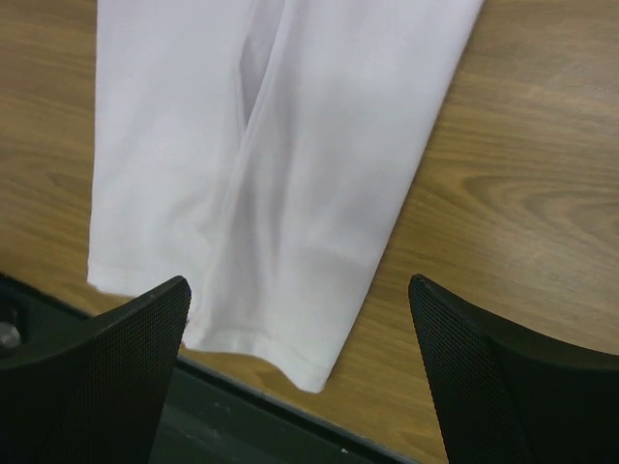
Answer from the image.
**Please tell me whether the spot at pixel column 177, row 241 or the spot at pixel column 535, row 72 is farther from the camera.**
The spot at pixel column 177, row 241

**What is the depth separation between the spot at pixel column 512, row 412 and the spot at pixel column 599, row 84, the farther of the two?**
91 millimetres

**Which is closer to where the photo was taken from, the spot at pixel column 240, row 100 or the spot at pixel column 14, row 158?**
The spot at pixel column 240, row 100

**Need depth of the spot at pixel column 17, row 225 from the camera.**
316 millimetres

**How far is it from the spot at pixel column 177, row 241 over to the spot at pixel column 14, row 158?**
157 millimetres

